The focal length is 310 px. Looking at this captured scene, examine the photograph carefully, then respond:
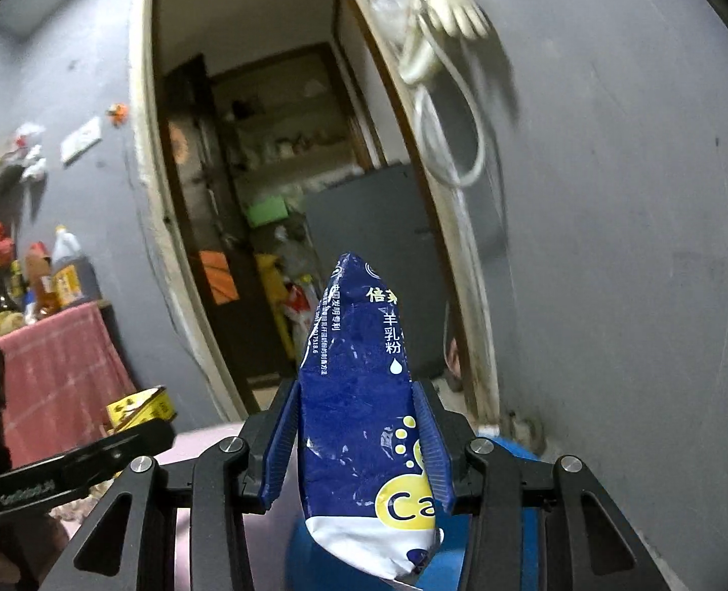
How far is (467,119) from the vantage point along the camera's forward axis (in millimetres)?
673

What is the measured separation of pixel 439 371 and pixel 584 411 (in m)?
0.710

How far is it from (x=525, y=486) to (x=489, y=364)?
834 millimetres

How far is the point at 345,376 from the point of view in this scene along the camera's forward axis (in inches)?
4.82

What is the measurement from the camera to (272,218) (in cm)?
172.5

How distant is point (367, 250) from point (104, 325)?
0.872 m

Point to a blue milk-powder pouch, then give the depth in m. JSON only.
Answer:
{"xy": [363, 414], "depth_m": 0.109}

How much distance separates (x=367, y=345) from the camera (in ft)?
0.441

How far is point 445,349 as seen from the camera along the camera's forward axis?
1189 mm

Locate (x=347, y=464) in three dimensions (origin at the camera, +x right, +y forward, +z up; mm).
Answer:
(-5, 95, -57)

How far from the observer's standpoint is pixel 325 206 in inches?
41.00

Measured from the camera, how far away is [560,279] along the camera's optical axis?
0.564 metres

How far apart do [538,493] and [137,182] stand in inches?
35.91

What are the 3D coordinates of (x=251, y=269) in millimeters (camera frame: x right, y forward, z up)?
(-567, 1499, 132)

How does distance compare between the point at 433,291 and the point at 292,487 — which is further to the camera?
the point at 433,291

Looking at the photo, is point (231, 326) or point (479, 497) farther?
point (231, 326)

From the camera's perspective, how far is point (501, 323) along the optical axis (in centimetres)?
79.4

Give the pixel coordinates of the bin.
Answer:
(434, 568)

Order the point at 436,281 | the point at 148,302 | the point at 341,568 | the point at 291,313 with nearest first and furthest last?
the point at 341,568, the point at 148,302, the point at 436,281, the point at 291,313
